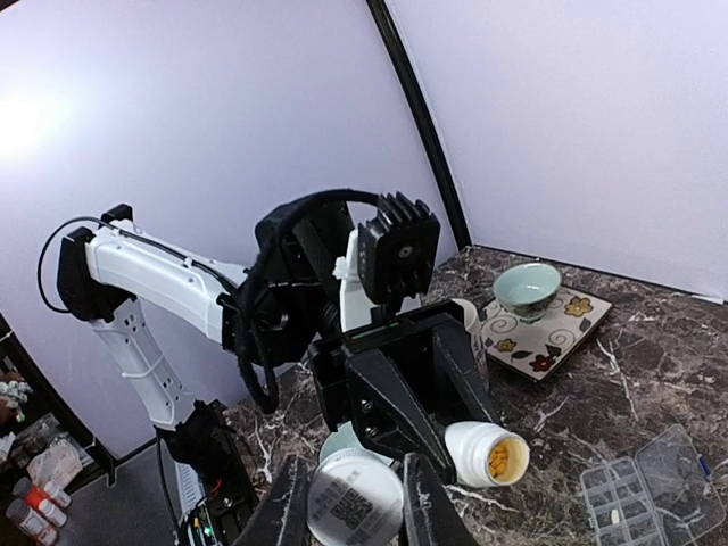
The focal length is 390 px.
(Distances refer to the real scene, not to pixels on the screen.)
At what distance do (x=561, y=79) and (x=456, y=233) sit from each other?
0.520 meters

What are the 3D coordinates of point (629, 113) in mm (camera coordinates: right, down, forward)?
(434, -252, 470)

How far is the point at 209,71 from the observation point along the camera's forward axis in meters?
0.645

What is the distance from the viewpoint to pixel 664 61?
37.4 cm

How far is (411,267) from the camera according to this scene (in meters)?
0.192

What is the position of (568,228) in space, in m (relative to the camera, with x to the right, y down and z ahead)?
(0.431, -0.092, 0.699)

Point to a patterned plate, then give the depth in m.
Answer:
[557,336], 0.547 m

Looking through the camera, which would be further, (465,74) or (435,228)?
(465,74)

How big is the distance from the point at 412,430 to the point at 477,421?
36mm

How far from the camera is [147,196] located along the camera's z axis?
2.095 ft

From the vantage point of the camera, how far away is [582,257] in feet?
2.285

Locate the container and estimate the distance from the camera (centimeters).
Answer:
(648, 489), 28.9 centimeters

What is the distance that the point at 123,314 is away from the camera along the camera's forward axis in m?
0.406

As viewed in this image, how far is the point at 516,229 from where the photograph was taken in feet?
2.720

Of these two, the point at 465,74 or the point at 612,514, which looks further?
the point at 465,74

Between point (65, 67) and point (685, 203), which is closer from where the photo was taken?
point (685, 203)

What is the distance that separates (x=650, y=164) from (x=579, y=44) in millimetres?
222

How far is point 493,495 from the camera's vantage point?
1.253 feet

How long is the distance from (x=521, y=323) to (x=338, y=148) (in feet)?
1.681
